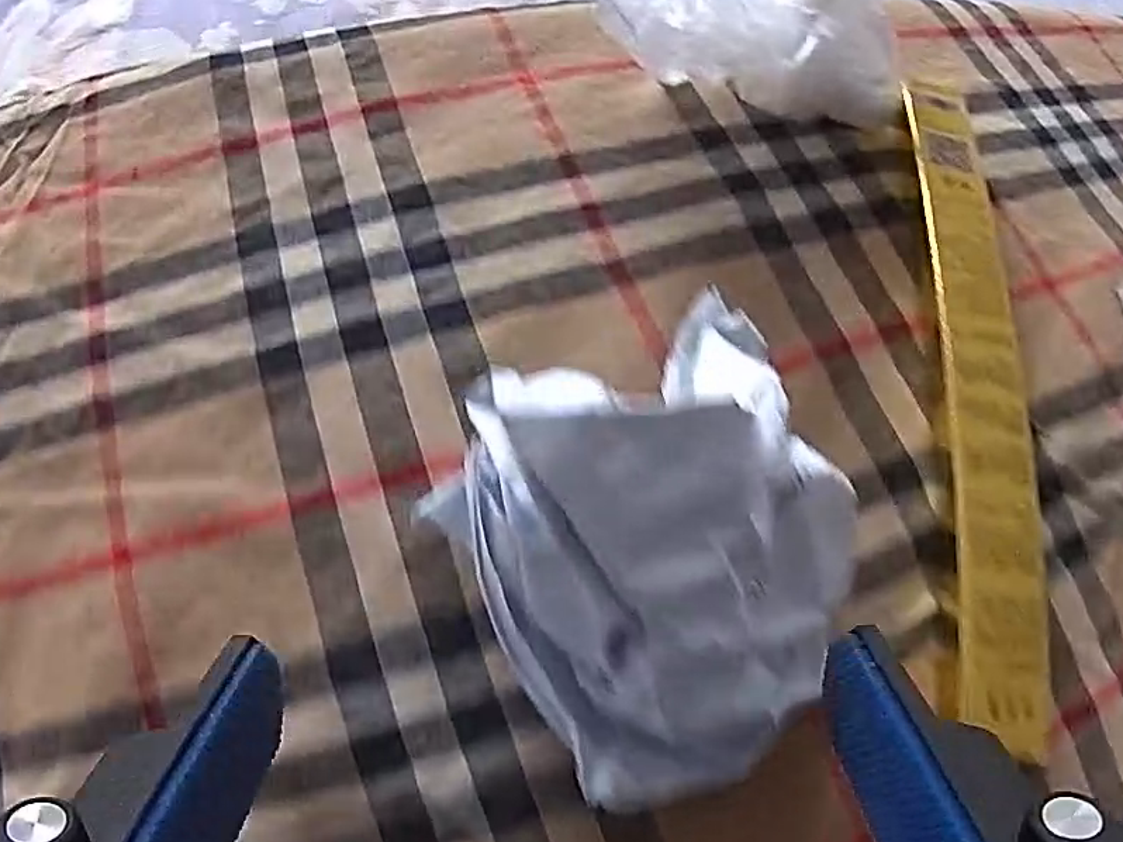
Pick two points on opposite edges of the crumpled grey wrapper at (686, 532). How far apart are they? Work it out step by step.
Actual span ≈ 5.5 cm
Endpoints: (499, 643), (820, 453)
Apparent span = √((820 - 499)² + (643 - 453)²) = 373 px
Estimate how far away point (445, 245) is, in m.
0.168
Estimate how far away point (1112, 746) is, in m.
0.134
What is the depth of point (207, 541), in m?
0.137
